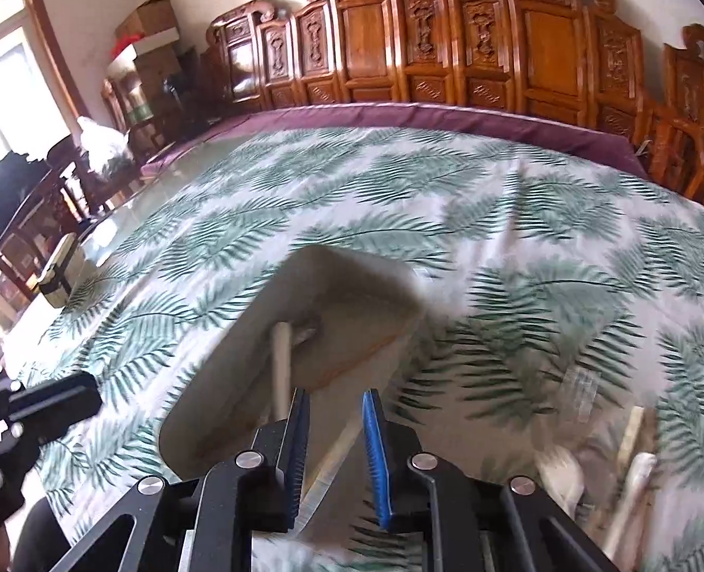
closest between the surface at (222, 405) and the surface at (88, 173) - The surface at (222, 405)
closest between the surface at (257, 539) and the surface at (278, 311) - The surface at (257, 539)
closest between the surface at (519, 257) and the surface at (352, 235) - The surface at (519, 257)
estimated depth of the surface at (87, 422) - 244 millimetres
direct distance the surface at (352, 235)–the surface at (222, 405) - 226 millimetres
